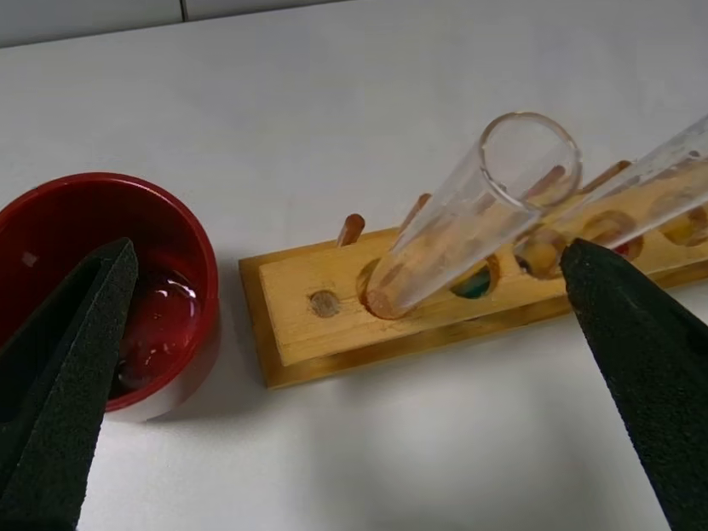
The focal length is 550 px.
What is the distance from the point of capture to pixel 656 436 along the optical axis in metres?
0.09

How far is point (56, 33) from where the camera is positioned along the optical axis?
0.30m

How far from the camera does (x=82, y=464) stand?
8.8 centimetres

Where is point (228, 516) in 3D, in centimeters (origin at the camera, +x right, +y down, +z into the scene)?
(-5.6, 11.2, 24.0)

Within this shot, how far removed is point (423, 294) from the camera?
0.16 metres

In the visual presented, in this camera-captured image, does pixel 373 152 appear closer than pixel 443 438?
No

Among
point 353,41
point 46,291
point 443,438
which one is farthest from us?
point 353,41

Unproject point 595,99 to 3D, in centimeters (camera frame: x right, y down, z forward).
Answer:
(14.6, -10.1, 34.9)

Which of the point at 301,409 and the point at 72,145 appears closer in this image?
the point at 301,409

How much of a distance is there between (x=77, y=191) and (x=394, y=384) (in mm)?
168

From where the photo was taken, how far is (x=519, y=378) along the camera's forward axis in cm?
28.4

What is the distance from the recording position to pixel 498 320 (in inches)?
10.70

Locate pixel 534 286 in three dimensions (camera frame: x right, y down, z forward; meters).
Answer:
(0.064, 0.008, 0.202)

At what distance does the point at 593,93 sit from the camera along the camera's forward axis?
35.0cm

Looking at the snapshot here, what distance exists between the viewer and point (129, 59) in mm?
309

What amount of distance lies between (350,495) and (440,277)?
0.498 feet

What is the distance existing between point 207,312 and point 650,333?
0.13 m

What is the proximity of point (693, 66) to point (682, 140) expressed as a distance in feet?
0.93

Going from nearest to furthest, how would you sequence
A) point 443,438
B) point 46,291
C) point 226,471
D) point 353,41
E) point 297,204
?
point 46,291, point 226,471, point 443,438, point 297,204, point 353,41

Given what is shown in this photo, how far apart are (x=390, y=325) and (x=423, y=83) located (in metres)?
0.20

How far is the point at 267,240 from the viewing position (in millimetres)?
284

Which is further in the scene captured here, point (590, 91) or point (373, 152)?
point (590, 91)

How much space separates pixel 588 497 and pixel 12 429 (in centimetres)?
26.8
